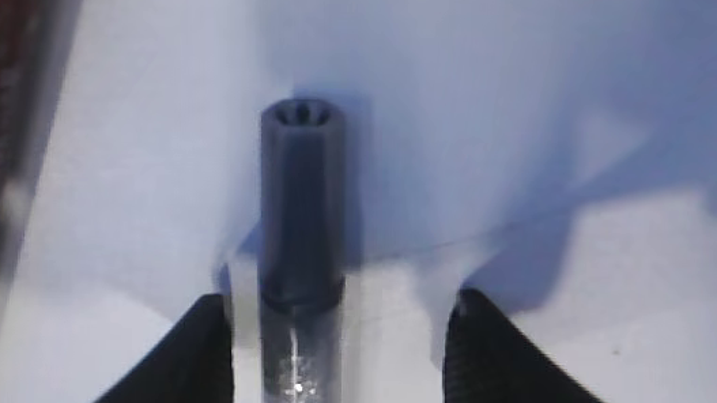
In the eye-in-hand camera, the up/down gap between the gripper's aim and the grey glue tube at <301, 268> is 2 centimetres up.
